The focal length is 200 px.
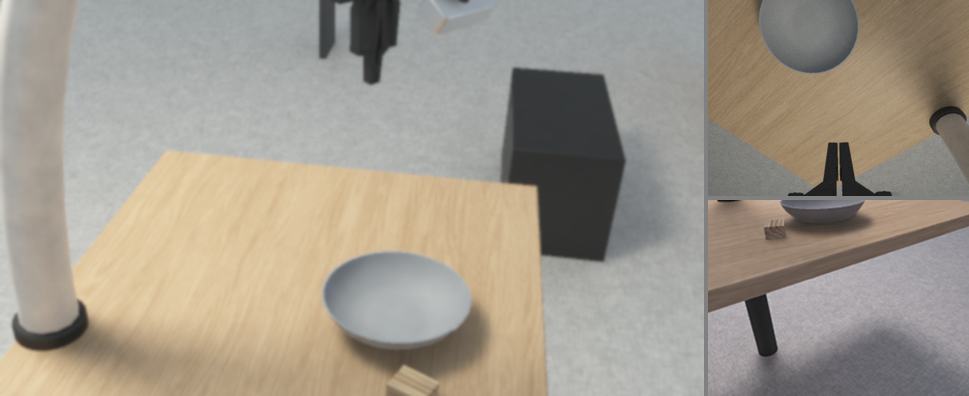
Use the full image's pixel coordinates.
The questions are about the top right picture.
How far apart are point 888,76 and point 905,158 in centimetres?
134.4

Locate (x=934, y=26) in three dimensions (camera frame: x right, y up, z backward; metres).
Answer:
(0.201, 0.151, -0.430)

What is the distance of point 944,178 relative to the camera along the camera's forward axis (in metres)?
1.793

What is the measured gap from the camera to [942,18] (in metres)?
0.421

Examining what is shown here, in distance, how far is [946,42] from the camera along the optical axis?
0.448 m

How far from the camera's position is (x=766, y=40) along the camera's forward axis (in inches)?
15.78

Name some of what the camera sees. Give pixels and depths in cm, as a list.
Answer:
- bowl [809,22]: 41.8 cm

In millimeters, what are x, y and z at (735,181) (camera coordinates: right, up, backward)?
(-911, -733, -1790)

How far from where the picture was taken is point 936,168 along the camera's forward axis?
1721 mm

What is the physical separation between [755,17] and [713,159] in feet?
5.318

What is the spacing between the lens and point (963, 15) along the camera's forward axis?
16.49 inches

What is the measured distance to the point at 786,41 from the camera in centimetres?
43.1

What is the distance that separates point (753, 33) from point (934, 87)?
1.454ft

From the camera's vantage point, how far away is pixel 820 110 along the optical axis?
546 millimetres
